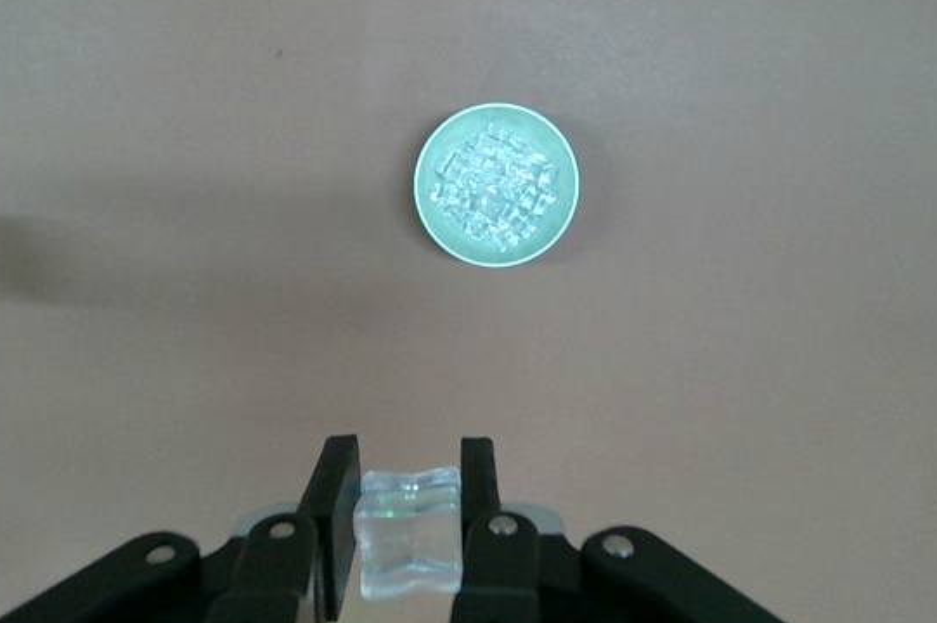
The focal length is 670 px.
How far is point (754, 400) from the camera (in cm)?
63.9
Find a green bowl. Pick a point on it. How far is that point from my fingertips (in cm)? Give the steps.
Where the fingertips would meet: at (408, 473), depth ≈ 16.4 cm
Green bowl: at (430, 218), depth ≈ 57.3 cm
Ahead = object depth - fingertip depth = 57.3 - 16.4 = 40.9 cm
Right of the fingertips ≈ -0.8 cm
Down from the fingertips ≈ -6.9 cm
Distance = √(ahead² + right² + down²) = √(40.9² + (-0.8)² + (-6.9)²) = 41.5 cm
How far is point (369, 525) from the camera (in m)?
0.139
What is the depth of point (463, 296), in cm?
62.3
